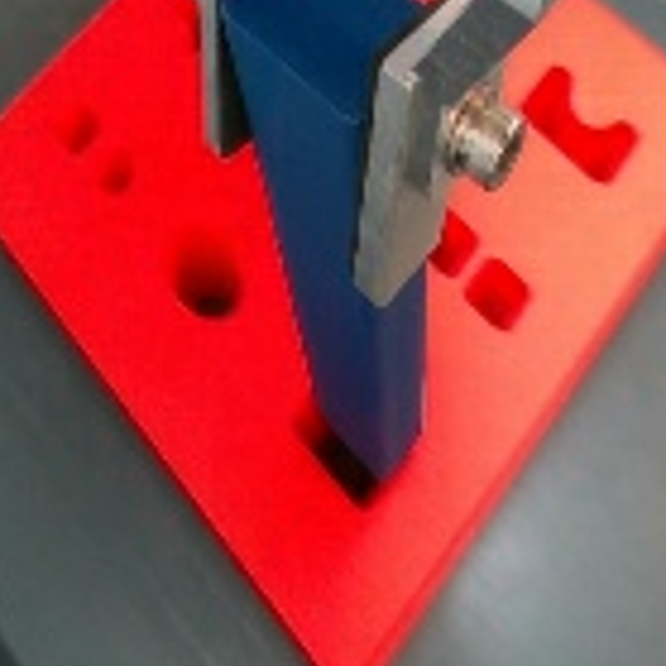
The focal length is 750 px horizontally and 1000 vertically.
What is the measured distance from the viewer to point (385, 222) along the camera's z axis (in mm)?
128

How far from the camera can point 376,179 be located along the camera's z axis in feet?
0.405

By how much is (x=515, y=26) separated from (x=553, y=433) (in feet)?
0.746

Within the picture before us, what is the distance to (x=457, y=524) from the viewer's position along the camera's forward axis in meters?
0.257

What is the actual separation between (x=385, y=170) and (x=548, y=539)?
0.215 metres

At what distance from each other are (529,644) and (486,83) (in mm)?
221

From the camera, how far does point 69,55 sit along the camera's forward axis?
322mm

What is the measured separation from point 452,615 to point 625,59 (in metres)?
0.182

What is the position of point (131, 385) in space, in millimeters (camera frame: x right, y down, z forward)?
(-74, 15, 273)

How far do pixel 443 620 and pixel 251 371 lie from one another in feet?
0.344

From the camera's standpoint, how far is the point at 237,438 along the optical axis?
267 mm

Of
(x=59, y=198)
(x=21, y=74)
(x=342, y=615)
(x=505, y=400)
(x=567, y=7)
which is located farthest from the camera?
(x=21, y=74)

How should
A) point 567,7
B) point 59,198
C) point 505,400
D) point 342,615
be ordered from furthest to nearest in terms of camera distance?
1. point 567,7
2. point 59,198
3. point 505,400
4. point 342,615

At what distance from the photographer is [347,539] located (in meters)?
0.256

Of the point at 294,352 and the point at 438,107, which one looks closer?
the point at 438,107

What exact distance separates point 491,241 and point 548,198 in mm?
27

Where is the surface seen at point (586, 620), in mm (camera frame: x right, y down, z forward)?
(97, 83, 296)

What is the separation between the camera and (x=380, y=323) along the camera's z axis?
0.570 ft

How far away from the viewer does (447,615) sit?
29.6 centimetres

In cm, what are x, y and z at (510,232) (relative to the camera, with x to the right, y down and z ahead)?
(6.7, -2.9, 29.2)

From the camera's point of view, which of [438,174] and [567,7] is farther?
[567,7]

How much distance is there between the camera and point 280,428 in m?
0.268
